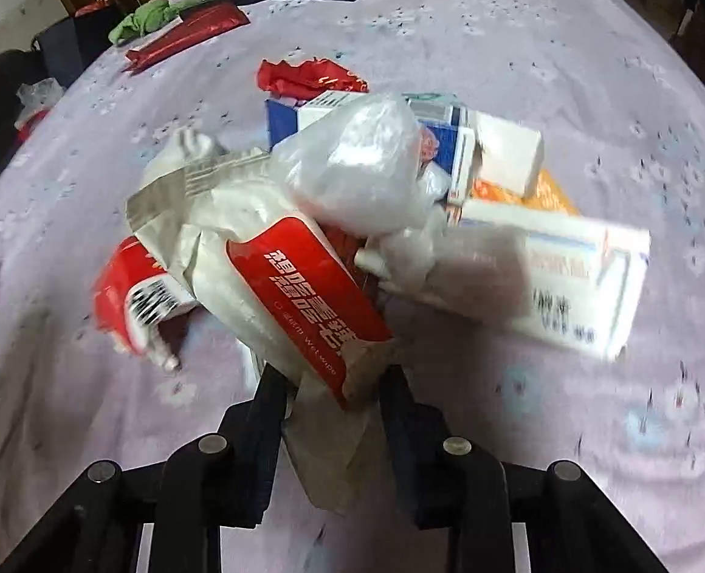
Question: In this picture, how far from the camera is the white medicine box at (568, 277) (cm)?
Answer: 12.2 cm

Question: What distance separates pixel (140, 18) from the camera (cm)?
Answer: 41.7 cm

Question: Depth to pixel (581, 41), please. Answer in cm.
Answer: 27.7 cm

